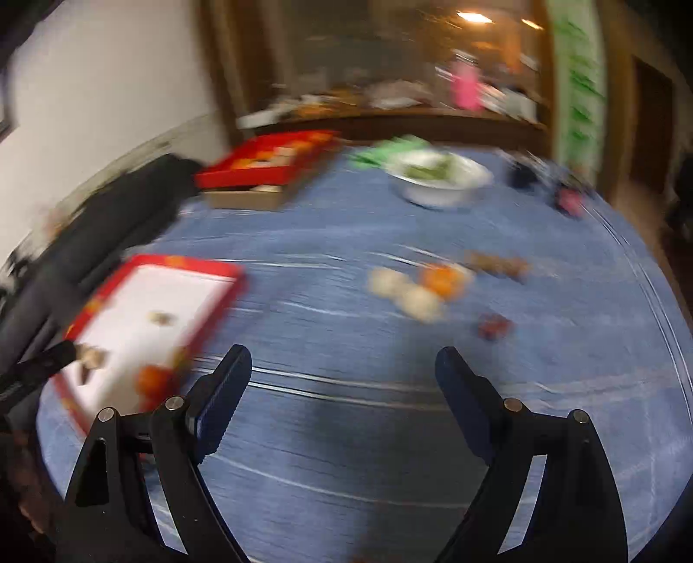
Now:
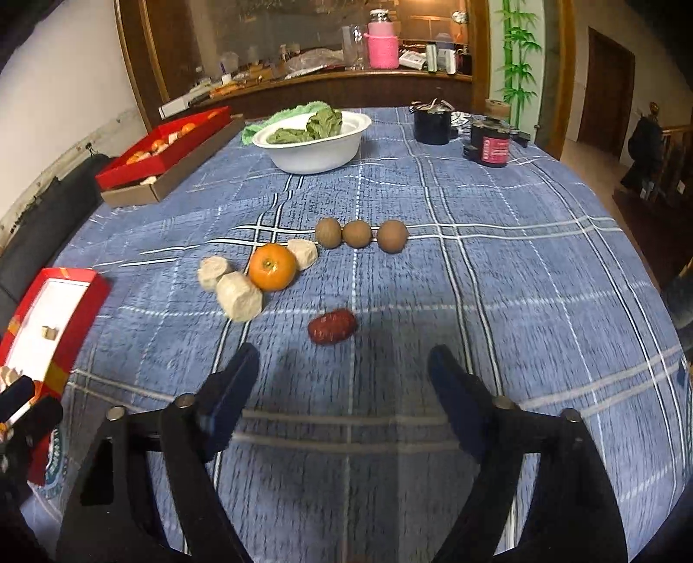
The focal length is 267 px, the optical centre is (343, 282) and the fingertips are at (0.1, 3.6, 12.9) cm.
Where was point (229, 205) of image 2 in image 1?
[371, 226]
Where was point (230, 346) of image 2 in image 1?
[425, 344]
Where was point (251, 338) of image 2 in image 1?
[441, 338]
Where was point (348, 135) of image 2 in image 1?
[477, 183]
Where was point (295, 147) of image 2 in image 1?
[436, 186]
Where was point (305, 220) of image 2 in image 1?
[450, 249]
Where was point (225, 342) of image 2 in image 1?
[418, 341]
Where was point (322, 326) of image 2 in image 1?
[494, 331]
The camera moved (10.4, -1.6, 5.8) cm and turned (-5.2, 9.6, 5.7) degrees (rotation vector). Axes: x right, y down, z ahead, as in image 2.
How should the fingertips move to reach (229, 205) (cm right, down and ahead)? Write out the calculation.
In image 1: (371, 226)
Lens distortion: too large to triangulate
Estimated depth ≈ 27.3 cm
Right of the camera ≈ -12.8 cm
Down from the camera ≈ -8.7 cm
From the fingertips = (right, down, depth) - fingertips = (-12.8, -8.7, 27.3) - (0.1, 3.6, 12.9) = (-12.9, -12.3, 14.4) cm
Would closing now pinch that exact spot? no
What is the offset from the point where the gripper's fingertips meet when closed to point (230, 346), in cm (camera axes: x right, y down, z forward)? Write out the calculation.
In image 1: (425, 344)
Lens distortion: too large to triangulate
Estimated depth ≈ 16.1 cm
Right of the camera ≈ -7.4 cm
Down from the camera ≈ 4.2 cm
From the fingertips = (right, down, depth) - fingertips = (-7.4, 4.2, 16.1) - (0.1, 3.6, 12.9) = (-7.5, 0.6, 3.2) cm
Would closing now pinch that exact spot? no
